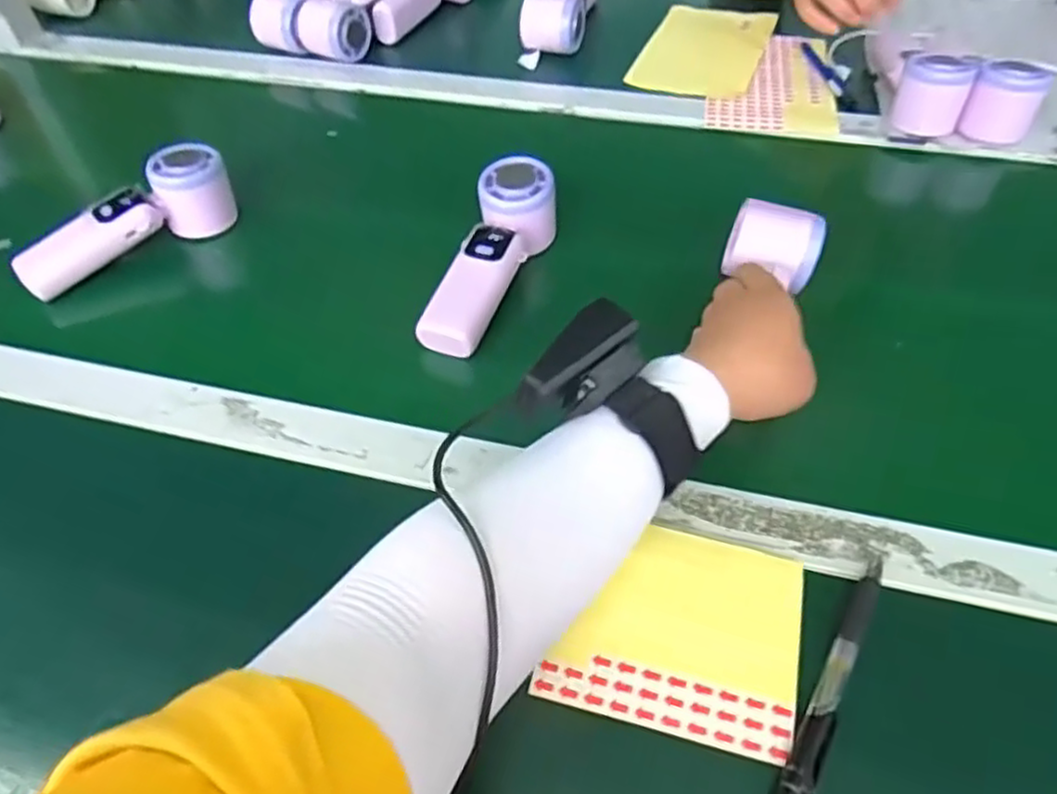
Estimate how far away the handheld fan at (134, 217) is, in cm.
56.1
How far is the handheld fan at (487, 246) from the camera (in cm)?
52.2
